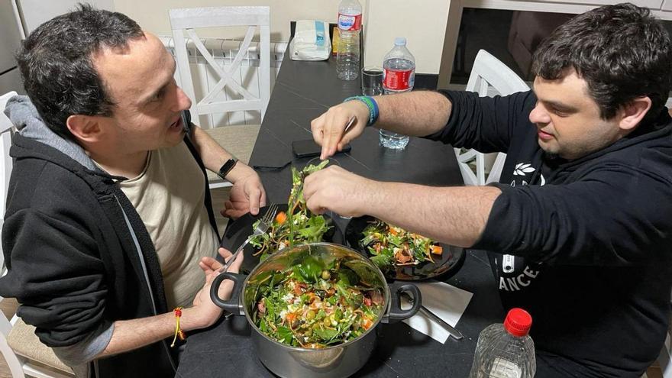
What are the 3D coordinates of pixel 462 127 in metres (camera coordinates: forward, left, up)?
(1.39, -0.38, 0.19)

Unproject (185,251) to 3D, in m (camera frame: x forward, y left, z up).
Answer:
(1.38, 0.45, -0.19)

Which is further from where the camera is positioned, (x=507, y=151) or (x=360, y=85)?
(x=360, y=85)

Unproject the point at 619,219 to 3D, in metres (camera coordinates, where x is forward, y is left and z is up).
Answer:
(0.81, -0.50, -0.05)

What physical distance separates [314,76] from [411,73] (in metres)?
0.58

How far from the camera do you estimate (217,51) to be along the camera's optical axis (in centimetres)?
266

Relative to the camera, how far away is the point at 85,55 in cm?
95

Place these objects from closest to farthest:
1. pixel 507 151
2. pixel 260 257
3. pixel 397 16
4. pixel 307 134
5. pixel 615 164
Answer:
pixel 615 164, pixel 260 257, pixel 507 151, pixel 307 134, pixel 397 16

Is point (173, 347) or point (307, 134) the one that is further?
point (307, 134)

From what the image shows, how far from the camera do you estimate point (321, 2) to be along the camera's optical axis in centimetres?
254

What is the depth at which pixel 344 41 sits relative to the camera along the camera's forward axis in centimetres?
213

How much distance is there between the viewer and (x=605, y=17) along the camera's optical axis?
0.93 metres

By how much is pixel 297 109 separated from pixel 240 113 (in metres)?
1.19

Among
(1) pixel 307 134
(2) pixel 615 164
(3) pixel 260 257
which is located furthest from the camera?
(1) pixel 307 134

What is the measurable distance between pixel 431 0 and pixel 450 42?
569 mm

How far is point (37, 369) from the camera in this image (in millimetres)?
1511

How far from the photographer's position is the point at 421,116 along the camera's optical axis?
137 cm

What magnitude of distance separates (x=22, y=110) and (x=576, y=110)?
1181 millimetres

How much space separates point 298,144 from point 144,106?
605 millimetres

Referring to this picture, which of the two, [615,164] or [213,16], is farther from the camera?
[213,16]

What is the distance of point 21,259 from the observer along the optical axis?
934 millimetres

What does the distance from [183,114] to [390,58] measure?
3.16 feet

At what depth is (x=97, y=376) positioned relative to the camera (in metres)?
1.20
